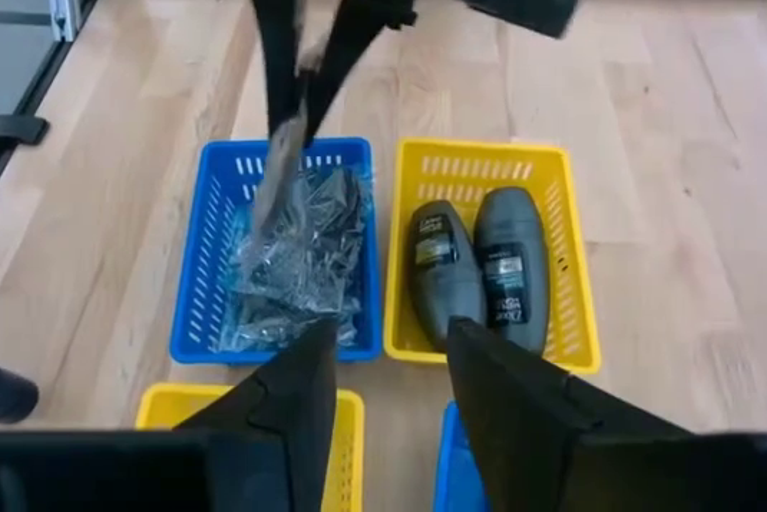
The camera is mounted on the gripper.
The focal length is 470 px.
How far left or right should I steer the arm to line up with the blue basket at x=231, y=172?
Options: 9.3 cm right | 9.3 cm left
Answer: 9.3 cm left
I'm aiming for the yellow basket at x=450, y=169: left or right from here?
Options: right | left
Answer: right
Estimate how much forward motion is left before the fingertips draw even with the blue basket at x=231, y=172.
Options: 10.6 cm | 23.1 cm
Answer: 23.1 cm
